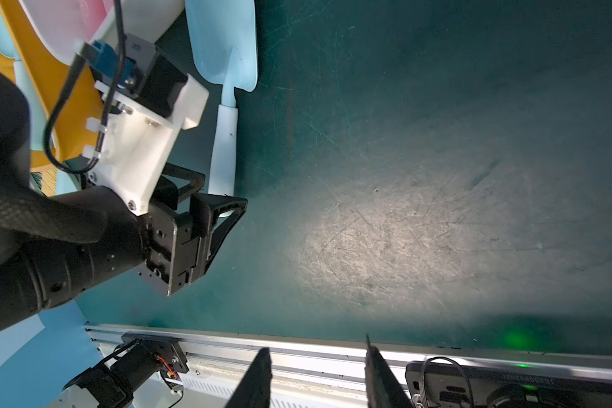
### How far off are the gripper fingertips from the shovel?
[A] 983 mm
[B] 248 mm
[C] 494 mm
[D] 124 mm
B

